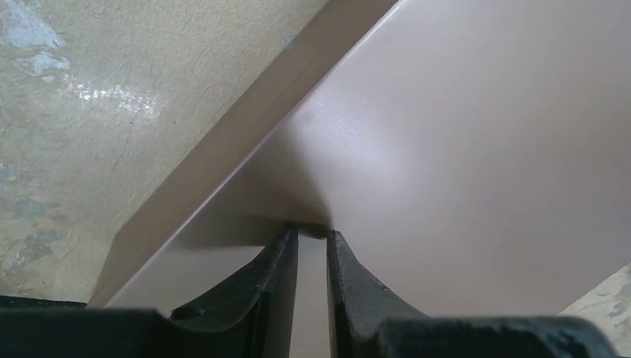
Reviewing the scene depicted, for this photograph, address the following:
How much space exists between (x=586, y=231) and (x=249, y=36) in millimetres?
184

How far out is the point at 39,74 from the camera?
0.165m

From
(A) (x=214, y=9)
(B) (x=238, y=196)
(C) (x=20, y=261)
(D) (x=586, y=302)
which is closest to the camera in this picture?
(B) (x=238, y=196)

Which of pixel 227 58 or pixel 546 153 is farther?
pixel 227 58

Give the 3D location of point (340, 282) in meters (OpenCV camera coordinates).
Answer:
(0.006, 0.024, 0.091)

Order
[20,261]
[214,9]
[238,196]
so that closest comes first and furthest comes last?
[238,196], [214,9], [20,261]

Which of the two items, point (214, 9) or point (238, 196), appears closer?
point (238, 196)

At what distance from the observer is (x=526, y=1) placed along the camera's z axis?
11.8 cm

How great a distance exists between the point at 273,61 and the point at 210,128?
0.150ft

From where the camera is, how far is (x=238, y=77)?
0.594 ft

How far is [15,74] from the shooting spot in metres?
0.164

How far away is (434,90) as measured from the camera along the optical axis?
0.129 m

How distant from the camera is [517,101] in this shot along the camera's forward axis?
136 millimetres

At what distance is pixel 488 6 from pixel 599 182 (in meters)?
0.102

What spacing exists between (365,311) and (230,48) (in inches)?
5.52

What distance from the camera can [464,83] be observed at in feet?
0.422

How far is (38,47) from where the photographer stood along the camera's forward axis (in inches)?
6.32

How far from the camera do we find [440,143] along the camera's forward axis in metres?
0.140

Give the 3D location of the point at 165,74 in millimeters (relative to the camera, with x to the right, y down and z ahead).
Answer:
(-67, -47, 175)

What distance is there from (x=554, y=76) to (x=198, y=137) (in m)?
0.157

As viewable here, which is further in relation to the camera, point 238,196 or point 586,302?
point 586,302

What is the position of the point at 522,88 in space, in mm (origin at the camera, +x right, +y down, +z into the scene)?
(74, -32, 134)
